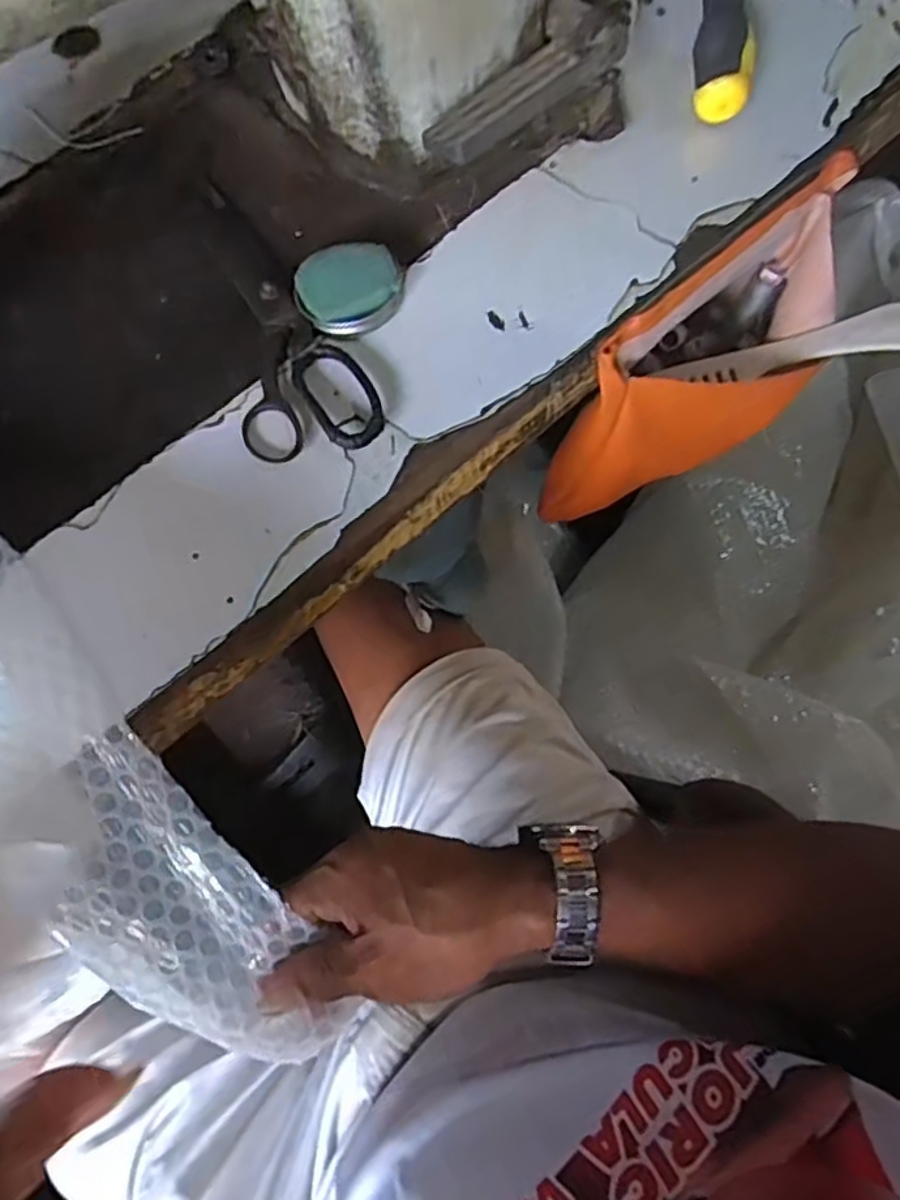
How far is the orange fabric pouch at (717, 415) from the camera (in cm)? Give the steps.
Opposite edges: (849, 150), (544, 519)
True size ≈ 31.2 cm
Apparent size = √((849 − 544)² + (519 − 150)²) = 479 px
Focal length ≈ 750 px
Depth = focal length × true size ÷ apparent size = 750 × 31.2 ÷ 479 = 48.9 cm
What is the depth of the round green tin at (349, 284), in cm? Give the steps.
Opposite edges: (294, 288), (404, 288)
True size ≈ 5.7 cm
Apparent size = 404 − 294 = 110 px
Depth = focal length × true size ÷ apparent size = 750 × 5.7 ÷ 110 = 38.9 cm
